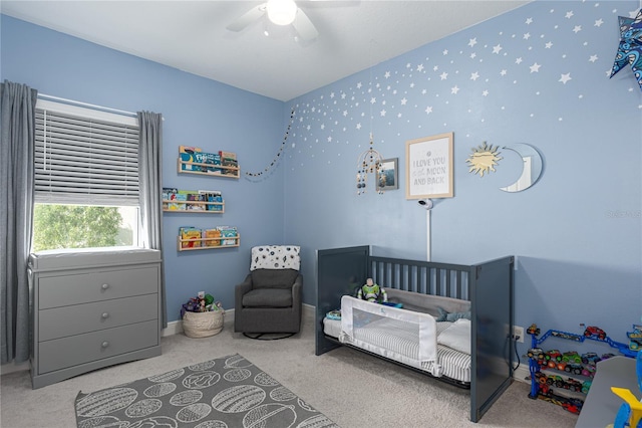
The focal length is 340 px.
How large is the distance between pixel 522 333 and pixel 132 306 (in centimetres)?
301

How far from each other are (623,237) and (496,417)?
132cm

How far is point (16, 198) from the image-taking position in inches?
99.3

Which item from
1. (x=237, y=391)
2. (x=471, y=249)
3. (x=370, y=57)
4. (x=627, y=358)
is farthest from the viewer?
(x=370, y=57)

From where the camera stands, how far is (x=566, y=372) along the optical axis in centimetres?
218

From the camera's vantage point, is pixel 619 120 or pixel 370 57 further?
pixel 370 57

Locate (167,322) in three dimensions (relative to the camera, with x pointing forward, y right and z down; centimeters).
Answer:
(334, -152, 107)

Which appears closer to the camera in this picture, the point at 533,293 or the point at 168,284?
the point at 533,293

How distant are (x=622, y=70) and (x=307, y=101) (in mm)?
2903

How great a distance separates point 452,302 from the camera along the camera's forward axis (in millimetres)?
2672

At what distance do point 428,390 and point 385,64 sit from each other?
282cm

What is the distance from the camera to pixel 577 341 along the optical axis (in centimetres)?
218

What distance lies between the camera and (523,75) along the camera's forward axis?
2418mm

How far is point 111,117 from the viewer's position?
3.05 meters

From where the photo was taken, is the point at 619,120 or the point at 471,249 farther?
the point at 471,249

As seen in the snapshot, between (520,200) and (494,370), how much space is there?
118 cm

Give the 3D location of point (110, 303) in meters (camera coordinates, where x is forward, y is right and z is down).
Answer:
(2.64, -1.65, 0.70)

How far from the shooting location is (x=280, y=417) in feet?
6.52

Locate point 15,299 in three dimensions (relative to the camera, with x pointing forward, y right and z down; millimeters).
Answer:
(2545, -2303, 647)

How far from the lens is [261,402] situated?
7.06ft

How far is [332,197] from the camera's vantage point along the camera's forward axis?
12.5ft

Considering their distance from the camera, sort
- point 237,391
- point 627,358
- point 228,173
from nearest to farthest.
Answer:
point 627,358, point 237,391, point 228,173

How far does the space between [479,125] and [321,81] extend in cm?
185
